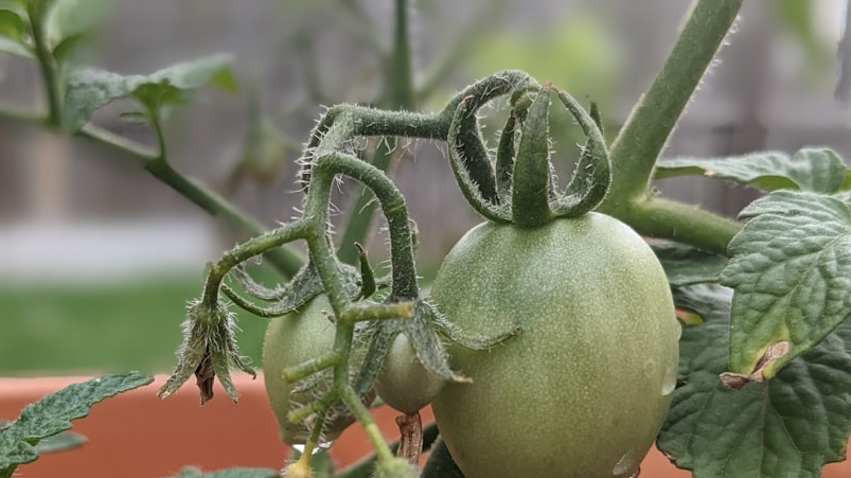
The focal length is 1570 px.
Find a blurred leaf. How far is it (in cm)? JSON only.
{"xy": [142, 89], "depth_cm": 34.8}
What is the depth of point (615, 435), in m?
0.279
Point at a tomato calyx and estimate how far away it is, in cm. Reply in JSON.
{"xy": [526, 156], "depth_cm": 27.5}
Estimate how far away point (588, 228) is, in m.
0.279
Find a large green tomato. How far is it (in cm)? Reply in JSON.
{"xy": [556, 361], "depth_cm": 27.3}
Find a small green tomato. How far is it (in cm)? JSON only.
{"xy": [295, 352], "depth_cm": 28.1}
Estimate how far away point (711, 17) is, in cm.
31.6
